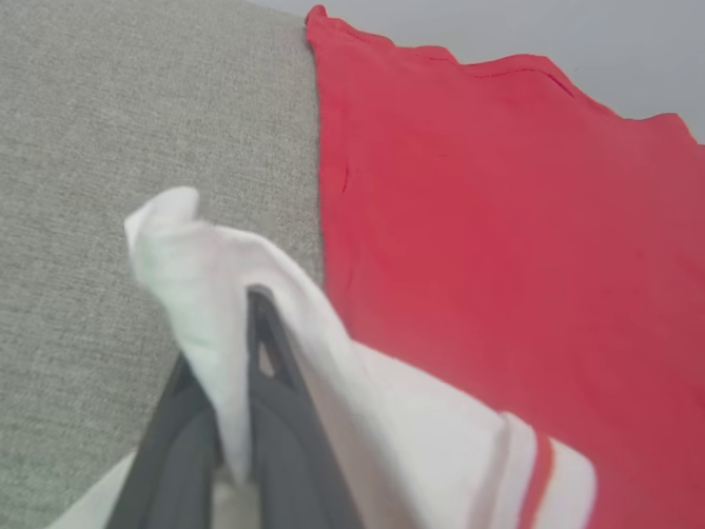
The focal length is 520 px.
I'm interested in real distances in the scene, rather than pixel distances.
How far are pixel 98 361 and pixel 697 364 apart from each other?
211 millimetres

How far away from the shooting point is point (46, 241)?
13.6 centimetres

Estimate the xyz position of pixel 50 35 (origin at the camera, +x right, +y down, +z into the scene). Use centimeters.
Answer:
(-13.3, -10.3, 20.8)

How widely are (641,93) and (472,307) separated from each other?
1.799 feet

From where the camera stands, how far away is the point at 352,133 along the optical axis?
0.770ft

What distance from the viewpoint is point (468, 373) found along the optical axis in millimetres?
163

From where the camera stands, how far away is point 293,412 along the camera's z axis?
0.238ft

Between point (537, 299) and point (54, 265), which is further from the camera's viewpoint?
point (537, 299)

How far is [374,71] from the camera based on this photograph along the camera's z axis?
0.961 ft

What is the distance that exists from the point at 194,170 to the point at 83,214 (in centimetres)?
4.5

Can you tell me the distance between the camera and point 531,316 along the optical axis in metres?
0.196

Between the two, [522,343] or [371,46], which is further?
[371,46]

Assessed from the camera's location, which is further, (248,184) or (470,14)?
(470,14)

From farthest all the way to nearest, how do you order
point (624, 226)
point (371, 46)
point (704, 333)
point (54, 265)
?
point (371, 46), point (624, 226), point (704, 333), point (54, 265)

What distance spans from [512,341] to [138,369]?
0.121 metres

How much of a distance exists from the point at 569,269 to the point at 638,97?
49.1 cm

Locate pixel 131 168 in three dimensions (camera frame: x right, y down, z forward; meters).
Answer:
(-0.076, -0.034, 0.169)

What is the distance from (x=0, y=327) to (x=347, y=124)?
168mm

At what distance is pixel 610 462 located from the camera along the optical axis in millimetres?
164

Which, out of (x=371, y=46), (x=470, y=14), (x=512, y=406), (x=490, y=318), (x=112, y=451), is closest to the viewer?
(x=112, y=451)

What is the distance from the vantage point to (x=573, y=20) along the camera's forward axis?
55.7cm

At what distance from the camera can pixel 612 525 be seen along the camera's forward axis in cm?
14.9

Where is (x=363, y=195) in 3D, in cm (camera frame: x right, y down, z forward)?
(0.3, -2.7, 20.5)
